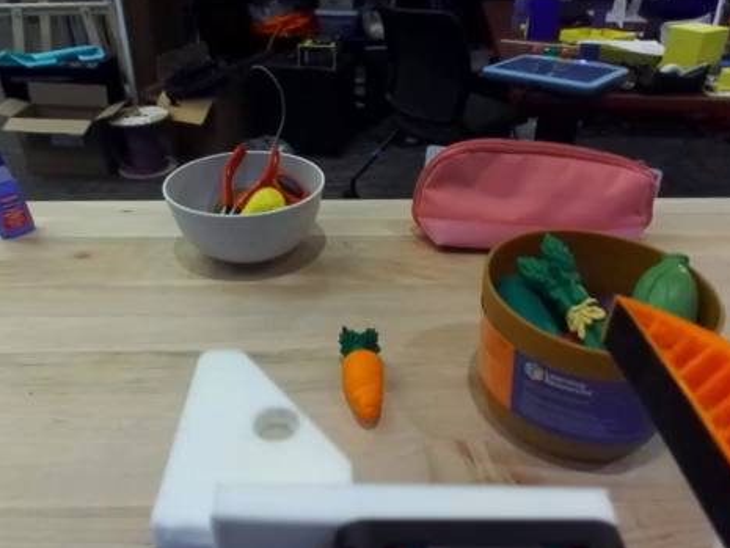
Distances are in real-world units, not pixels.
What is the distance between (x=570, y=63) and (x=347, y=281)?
1290 millimetres

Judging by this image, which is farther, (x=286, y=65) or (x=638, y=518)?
(x=286, y=65)

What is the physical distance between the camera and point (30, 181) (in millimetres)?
2894

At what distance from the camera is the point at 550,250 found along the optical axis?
37.3cm

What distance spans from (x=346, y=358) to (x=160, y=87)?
3.196 meters

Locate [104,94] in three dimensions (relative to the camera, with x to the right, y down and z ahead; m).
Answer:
(-1.373, -0.942, 2.973)

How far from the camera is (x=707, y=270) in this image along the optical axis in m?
0.557

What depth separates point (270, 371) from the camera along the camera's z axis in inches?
16.74

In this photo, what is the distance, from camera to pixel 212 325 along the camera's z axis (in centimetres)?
46.9

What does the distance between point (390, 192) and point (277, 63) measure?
1.031m

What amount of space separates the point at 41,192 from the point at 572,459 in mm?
3014

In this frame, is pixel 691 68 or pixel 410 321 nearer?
pixel 410 321

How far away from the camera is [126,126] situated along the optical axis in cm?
287.0

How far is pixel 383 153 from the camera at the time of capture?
10.684 ft

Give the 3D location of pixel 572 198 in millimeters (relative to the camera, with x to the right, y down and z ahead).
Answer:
(199, -73, 559)

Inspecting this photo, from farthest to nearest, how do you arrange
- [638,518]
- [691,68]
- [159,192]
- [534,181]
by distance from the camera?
[159,192] > [691,68] > [534,181] > [638,518]

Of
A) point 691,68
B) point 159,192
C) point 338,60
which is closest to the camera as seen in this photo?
point 691,68

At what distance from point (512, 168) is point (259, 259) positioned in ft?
0.855

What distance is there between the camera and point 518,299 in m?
0.365

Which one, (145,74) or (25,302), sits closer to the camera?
(25,302)

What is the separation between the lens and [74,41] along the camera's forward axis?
3.215 m

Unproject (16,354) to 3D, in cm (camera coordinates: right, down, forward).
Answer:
(-26.9, 6.2, 43.1)

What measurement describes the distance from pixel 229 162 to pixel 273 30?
10.274 feet
